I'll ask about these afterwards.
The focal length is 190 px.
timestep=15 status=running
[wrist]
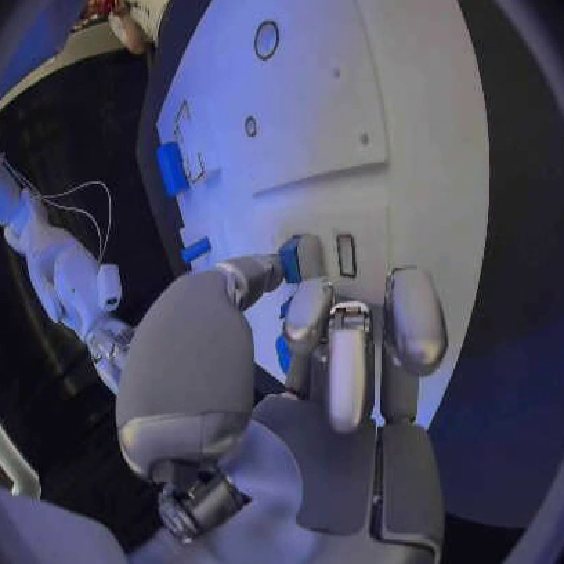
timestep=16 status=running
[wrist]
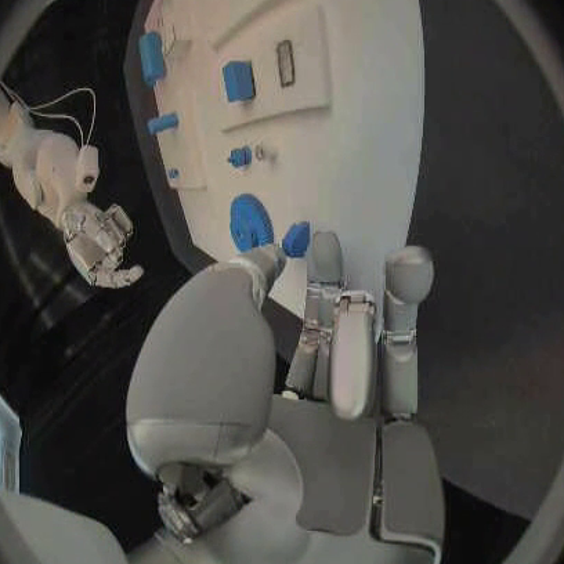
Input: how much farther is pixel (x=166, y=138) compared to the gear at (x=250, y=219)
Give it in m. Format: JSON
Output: {"estimate_m": 0.064}
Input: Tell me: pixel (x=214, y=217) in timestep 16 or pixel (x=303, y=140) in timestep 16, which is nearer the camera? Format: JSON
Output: {"estimate": "pixel (x=303, y=140) in timestep 16"}
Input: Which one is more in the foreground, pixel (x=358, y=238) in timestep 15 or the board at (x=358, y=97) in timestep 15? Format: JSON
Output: {"estimate": "board at (x=358, y=97) in timestep 15"}
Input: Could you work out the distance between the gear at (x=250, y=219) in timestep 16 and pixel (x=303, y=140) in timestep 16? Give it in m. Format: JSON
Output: {"estimate_m": 0.081}
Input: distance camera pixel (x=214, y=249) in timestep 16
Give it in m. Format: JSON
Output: {"estimate_m": 0.318}
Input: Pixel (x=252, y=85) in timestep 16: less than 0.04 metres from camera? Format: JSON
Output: {"estimate": false}
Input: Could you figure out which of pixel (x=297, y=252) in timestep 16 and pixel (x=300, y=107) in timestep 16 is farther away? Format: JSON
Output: {"estimate": "pixel (x=297, y=252) in timestep 16"}
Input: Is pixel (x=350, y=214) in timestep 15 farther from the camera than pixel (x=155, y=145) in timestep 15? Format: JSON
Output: {"estimate": false}
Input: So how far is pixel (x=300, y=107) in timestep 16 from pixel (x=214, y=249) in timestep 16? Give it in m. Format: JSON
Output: {"estimate_m": 0.259}
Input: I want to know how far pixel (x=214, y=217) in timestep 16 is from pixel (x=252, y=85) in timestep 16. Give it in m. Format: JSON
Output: {"estimate_m": 0.178}
